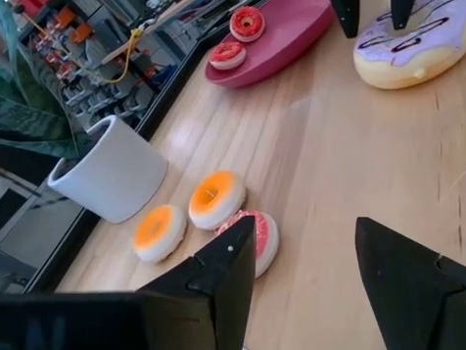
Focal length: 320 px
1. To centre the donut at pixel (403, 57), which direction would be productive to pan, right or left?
right
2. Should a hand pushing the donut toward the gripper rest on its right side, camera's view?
yes
